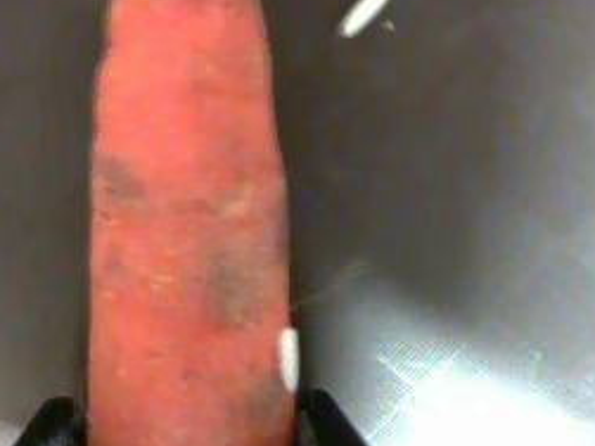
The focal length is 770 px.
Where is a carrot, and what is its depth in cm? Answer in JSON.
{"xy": [190, 399], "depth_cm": 7.5}
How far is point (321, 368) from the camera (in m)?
0.096
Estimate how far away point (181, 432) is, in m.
0.075
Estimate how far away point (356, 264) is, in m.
0.093
